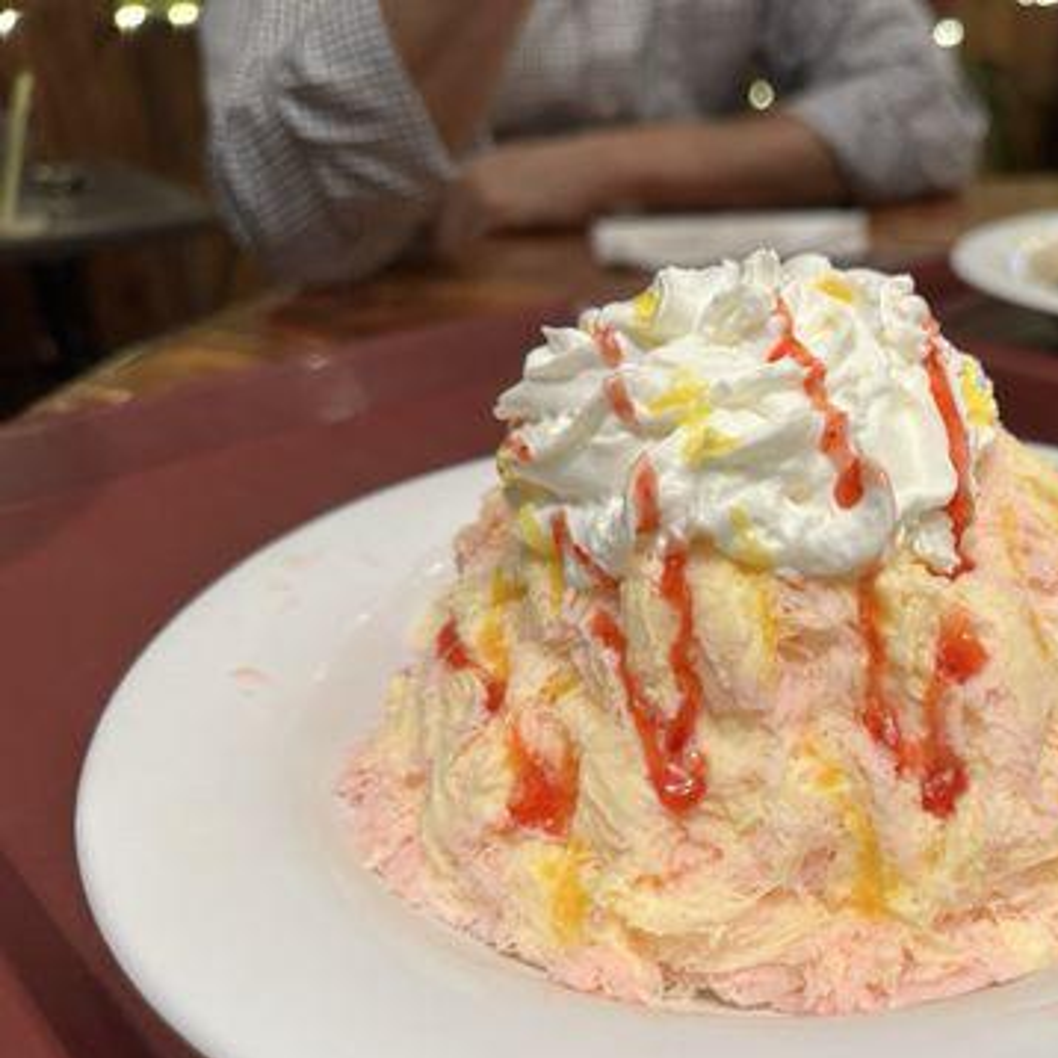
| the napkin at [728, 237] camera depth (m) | 1.15 |
